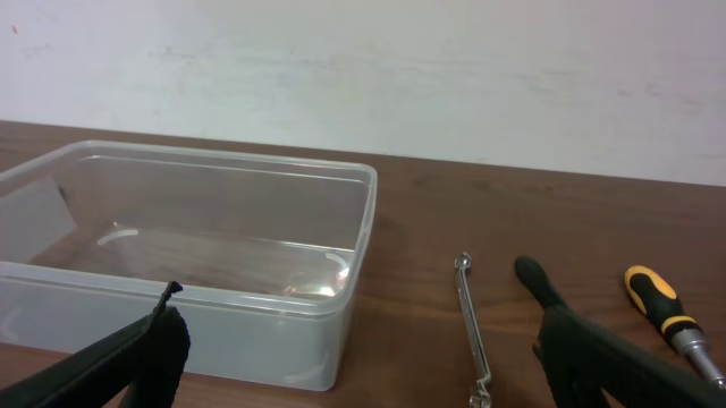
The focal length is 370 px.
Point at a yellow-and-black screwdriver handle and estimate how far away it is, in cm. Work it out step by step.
Position in the image: (653, 296)
Endpoints: (630, 267), (682, 330)
Apparent span = √((682 - 630)² + (330 - 267)²) = 82 px
Physical span ≈ 6.7 cm
Distance = focal length × physical span / apparent span = 370 × 6.7 / 82 = 30.2 cm
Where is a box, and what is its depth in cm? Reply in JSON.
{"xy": [129, 217], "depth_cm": 39.8}
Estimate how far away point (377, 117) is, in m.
0.588
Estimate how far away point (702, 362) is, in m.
0.277
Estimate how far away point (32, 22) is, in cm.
60.6
